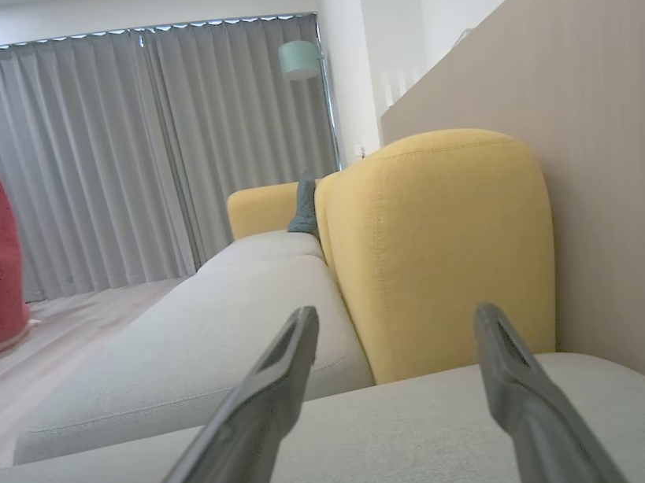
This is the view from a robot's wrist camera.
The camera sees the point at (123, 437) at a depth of 593mm.
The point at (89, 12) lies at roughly 3628mm from the camera.
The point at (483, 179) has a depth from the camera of 538mm.
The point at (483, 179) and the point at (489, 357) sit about 507mm from each other.
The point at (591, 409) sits 322mm from the camera.
